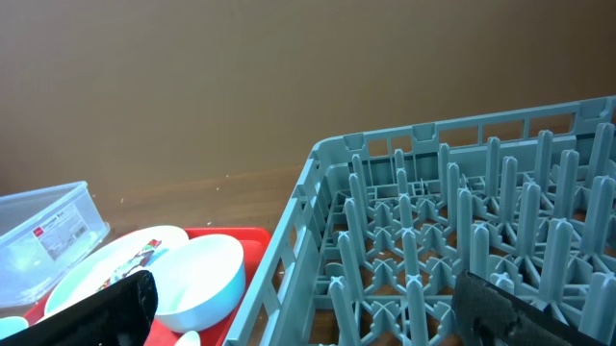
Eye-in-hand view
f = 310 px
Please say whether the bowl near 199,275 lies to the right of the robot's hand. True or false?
false
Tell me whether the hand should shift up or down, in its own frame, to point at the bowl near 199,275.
Move the gripper down.
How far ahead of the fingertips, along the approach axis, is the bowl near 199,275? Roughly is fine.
9 in or so.
